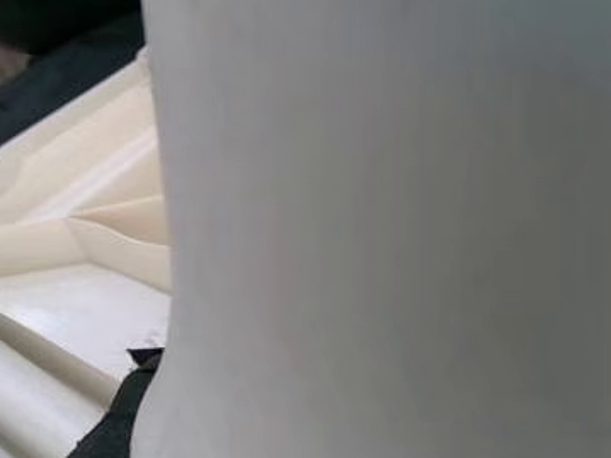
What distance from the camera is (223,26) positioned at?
59 mm

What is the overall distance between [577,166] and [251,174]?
0.088 ft

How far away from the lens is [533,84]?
0.05m

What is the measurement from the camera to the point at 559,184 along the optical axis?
2.05 inches

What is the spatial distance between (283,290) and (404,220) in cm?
1.2

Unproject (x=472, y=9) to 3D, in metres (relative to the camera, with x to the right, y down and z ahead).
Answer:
(0.012, -0.016, 0.051)

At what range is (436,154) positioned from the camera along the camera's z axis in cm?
5.5

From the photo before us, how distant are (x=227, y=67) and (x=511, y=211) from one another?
26 mm

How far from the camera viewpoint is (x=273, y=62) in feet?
0.19

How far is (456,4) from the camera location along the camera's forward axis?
0.168 feet

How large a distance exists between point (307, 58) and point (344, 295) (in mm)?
19

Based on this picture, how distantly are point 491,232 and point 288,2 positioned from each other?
2.4cm

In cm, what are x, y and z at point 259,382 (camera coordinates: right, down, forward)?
(-0.4, 1.4, 6.1)

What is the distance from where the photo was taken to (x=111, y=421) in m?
0.07

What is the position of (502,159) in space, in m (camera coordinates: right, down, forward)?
(0.016, -0.005, 0.054)

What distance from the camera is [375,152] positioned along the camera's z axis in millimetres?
55

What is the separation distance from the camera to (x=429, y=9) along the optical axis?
2.03 inches
